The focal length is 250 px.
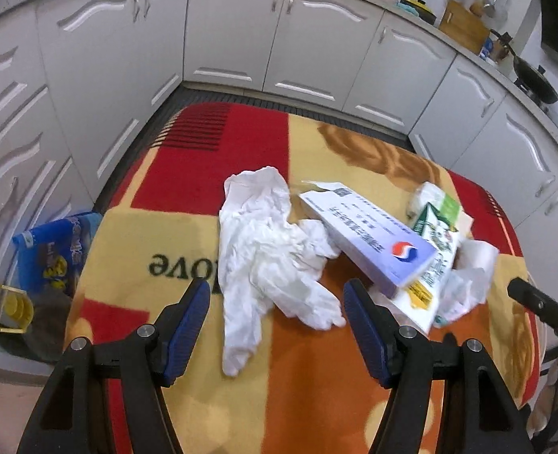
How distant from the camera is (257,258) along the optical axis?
0.154 metres

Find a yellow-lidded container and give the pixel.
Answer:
[12, 312]

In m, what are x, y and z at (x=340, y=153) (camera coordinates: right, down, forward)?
(0.071, -0.085, 0.272)

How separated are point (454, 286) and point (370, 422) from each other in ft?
0.382

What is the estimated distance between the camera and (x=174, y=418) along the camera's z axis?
108 mm

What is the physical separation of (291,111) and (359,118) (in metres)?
0.407

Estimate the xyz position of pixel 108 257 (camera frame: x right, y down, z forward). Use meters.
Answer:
(-0.127, 0.023, 0.152)

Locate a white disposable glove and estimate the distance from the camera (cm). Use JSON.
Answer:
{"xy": [267, 250], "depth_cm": 15.7}

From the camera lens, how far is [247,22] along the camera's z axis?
0.868m

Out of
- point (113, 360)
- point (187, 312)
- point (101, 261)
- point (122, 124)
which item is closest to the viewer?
point (113, 360)

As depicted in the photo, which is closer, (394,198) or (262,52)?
(394,198)

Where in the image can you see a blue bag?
(54, 254)

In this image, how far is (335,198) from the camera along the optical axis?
0.638ft

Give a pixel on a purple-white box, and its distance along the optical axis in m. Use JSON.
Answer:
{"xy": [368, 233], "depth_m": 0.163}

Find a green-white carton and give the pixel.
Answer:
[436, 261]

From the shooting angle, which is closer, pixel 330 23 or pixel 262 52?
pixel 330 23

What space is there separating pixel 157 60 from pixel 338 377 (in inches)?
45.13

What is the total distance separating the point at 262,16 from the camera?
0.842 metres

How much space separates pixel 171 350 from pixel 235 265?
8.0 cm

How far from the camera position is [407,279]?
13.1cm

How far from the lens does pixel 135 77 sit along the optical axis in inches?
26.04

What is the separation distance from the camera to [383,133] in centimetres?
134.2
